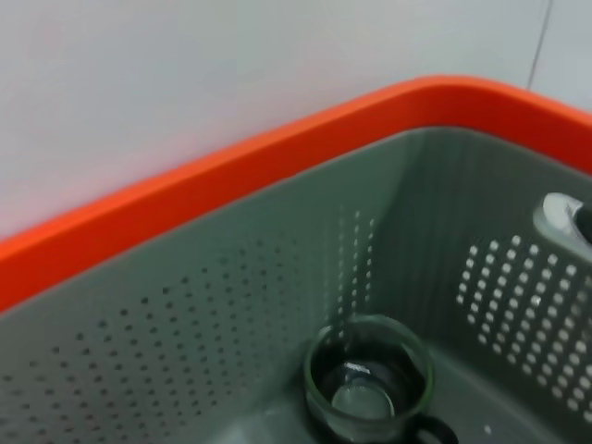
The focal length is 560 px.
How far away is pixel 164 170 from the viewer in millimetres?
242

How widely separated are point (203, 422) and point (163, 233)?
13.8 cm

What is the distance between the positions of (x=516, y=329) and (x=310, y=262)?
4.91 inches

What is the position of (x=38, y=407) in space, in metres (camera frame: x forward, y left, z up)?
(0.238, 0.105, -0.076)

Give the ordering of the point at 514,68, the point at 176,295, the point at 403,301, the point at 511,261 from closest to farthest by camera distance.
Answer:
the point at 176,295, the point at 511,261, the point at 403,301, the point at 514,68

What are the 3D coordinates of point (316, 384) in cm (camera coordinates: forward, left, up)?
(34.0, -1.6, -9.6)

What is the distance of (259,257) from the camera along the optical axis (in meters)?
0.27

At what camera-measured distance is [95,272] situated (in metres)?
0.22

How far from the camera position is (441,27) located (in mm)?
330

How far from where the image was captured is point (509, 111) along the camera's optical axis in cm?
26.3

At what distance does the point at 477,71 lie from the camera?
0.38 m

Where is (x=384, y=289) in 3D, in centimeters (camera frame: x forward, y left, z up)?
(35.2, -5.9, -4.1)

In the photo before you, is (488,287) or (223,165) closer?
(223,165)

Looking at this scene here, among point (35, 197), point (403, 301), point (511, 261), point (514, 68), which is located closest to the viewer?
point (35, 197)

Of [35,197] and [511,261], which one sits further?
[511,261]

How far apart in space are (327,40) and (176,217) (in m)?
0.12

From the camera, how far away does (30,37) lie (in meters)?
0.18

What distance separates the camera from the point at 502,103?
26.4cm

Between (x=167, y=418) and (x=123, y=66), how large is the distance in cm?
18.2

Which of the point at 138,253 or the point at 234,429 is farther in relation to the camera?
the point at 234,429

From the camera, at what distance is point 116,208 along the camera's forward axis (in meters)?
0.21

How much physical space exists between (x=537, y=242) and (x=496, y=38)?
0.532 feet

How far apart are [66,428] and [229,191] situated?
5.13 inches
